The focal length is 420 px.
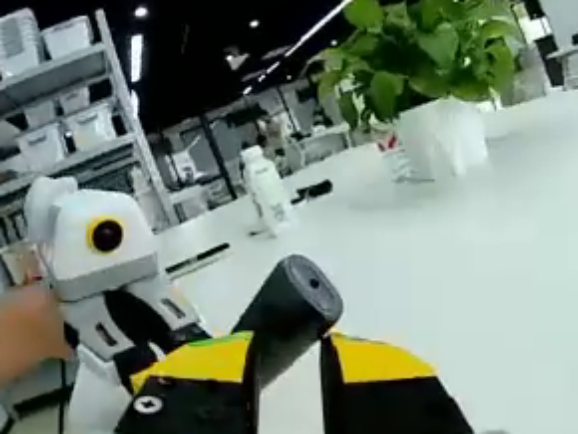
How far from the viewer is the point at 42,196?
0.251 m

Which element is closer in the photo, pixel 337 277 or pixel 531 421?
pixel 531 421

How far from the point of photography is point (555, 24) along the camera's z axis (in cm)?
421.4

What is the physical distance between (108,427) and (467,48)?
0.644m

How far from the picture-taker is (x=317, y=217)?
0.788 m

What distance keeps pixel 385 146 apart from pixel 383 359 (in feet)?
2.364

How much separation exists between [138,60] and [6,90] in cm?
271.6

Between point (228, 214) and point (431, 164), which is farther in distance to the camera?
point (228, 214)

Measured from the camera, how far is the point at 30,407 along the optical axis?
7.010 feet

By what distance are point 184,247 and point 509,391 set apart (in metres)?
0.942

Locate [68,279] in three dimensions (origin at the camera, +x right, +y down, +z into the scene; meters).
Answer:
(-0.137, 0.044, 0.237)

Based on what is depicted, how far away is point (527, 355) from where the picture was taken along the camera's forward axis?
202mm

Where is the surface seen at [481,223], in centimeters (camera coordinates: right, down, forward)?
(20.4, 1.3, 41.6)

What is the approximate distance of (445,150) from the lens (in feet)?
2.084

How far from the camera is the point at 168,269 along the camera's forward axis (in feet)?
2.746

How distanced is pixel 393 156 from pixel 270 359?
0.694m

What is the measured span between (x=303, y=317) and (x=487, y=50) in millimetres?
615

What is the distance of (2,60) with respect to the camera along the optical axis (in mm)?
1875

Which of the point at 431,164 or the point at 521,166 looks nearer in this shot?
the point at 521,166

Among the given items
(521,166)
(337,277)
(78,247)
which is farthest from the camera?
(521,166)

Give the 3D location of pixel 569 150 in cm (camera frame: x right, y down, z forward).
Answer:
(39.5, -7.8, 49.2)

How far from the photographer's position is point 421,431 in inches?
2.75

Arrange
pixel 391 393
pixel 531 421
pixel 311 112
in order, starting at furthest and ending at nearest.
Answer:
pixel 311 112 → pixel 531 421 → pixel 391 393
